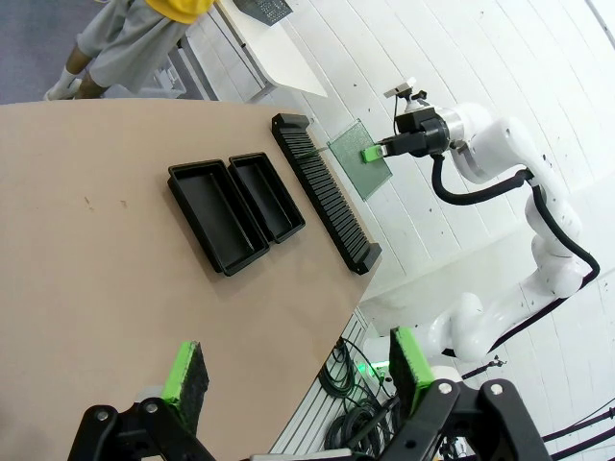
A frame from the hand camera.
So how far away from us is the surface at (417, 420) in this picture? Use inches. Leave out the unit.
3.1

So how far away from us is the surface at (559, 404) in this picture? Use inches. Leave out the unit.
72.2

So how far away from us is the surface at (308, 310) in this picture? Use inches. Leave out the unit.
26.9

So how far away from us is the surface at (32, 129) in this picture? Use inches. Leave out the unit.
13.3

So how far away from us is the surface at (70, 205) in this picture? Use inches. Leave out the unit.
14.2

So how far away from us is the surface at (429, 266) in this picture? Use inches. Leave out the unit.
80.9

